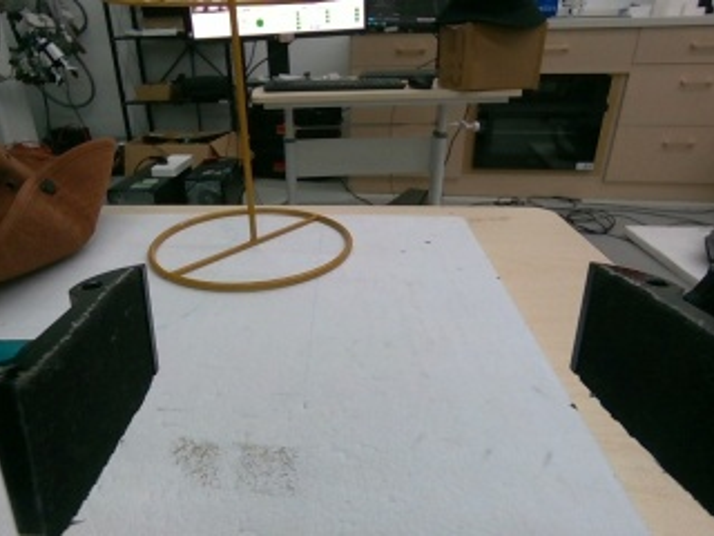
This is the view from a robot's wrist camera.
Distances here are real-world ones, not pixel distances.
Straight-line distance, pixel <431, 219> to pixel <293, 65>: 9ft.
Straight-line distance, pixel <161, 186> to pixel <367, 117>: 4ft.
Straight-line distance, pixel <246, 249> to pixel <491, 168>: 8ft.
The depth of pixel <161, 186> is 5ft.
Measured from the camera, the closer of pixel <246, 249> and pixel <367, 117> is pixel <246, 249>.
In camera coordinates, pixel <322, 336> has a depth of 1ft.
